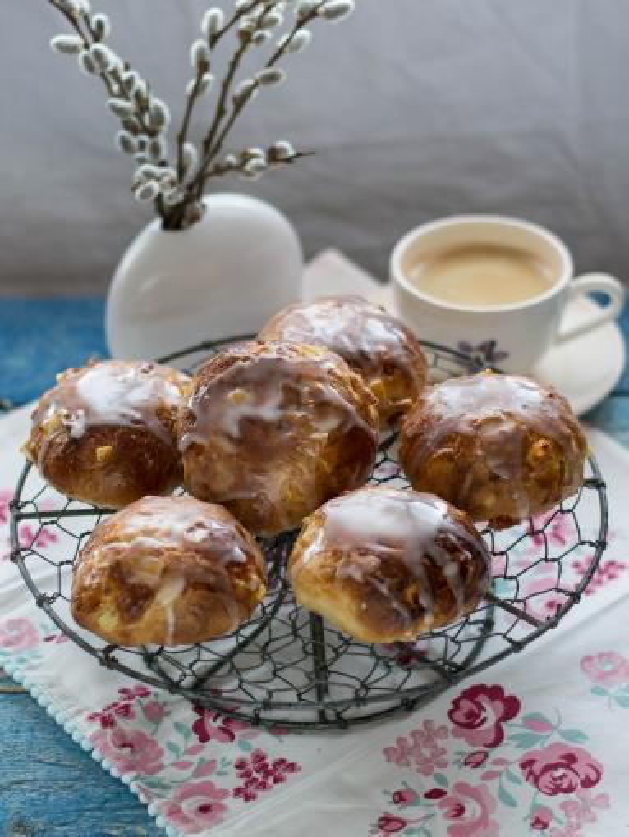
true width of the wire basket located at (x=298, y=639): 9.7 inches.
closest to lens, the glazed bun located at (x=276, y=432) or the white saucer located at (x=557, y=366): The glazed bun.
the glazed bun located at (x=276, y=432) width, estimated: 3.3 inches.
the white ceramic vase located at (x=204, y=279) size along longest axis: 4.5 inches.
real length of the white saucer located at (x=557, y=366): 7.3 inches.
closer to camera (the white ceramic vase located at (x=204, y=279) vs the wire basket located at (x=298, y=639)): The wire basket.
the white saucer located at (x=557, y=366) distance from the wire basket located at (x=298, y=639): 10.0 inches.
